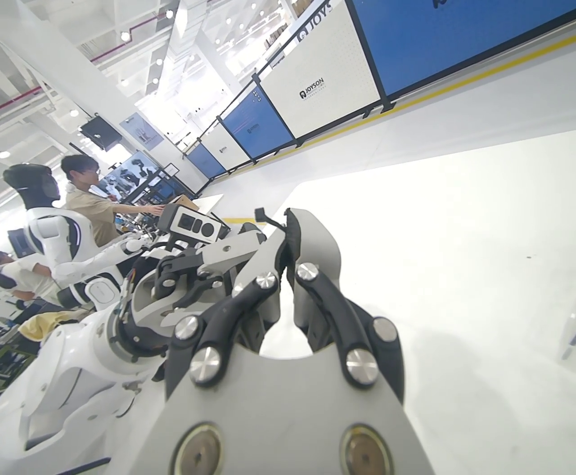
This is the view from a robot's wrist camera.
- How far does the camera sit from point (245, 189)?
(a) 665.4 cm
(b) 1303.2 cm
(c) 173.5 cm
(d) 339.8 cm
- d
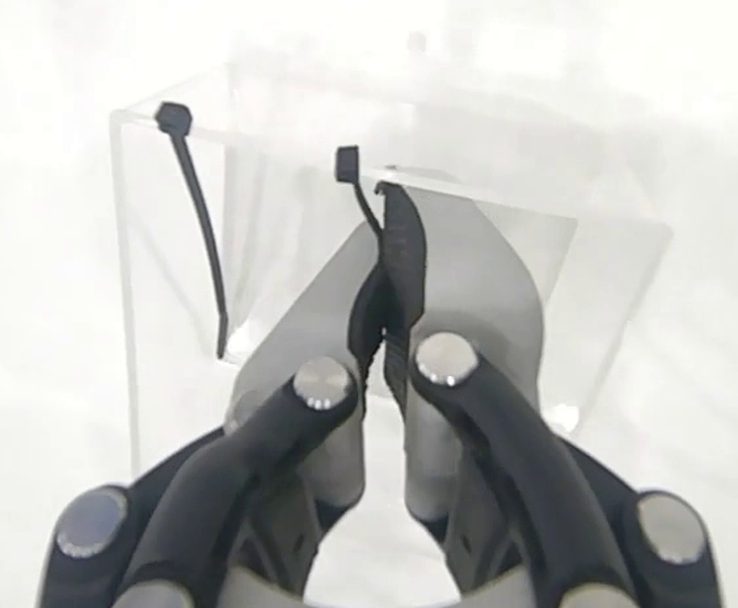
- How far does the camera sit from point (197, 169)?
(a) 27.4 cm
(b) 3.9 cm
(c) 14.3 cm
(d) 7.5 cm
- c
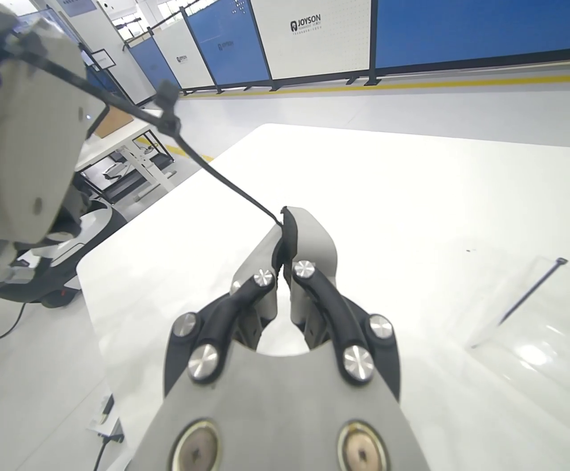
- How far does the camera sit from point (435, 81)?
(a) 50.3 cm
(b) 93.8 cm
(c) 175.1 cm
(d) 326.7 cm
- c
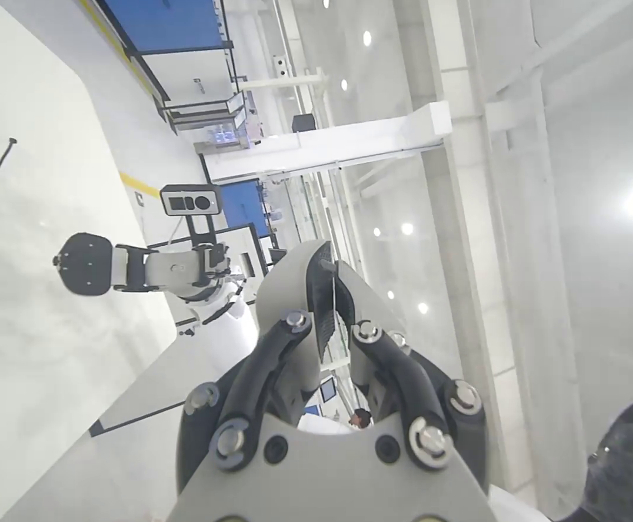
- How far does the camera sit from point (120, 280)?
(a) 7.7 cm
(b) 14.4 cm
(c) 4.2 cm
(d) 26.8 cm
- d
